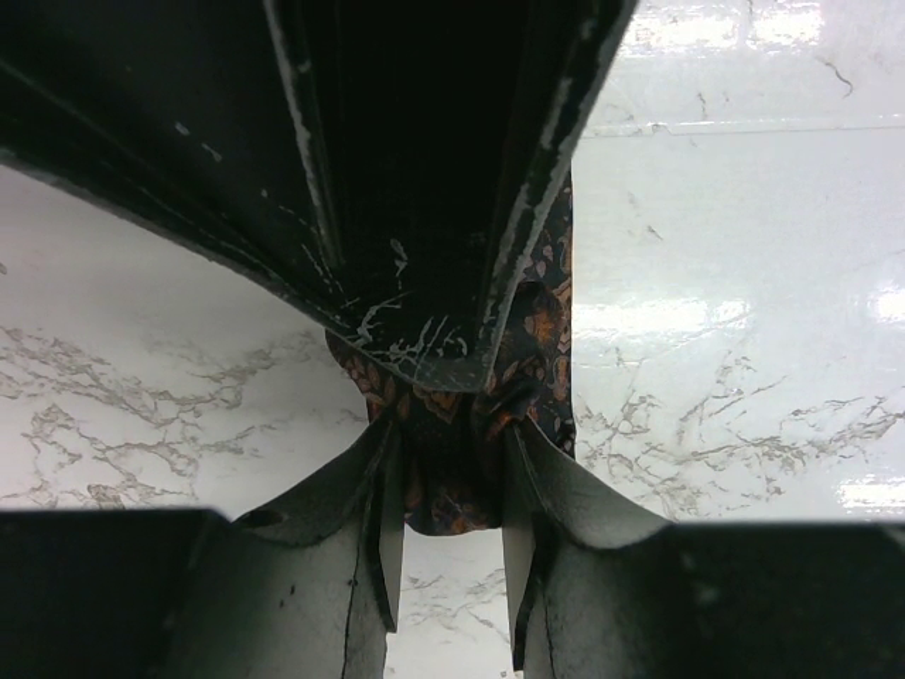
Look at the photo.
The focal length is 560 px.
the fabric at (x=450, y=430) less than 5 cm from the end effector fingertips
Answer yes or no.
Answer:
yes
